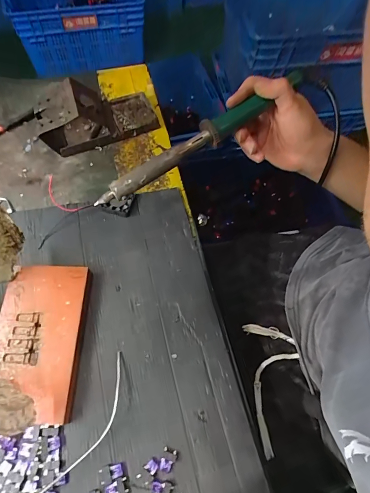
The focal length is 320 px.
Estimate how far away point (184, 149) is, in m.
0.338
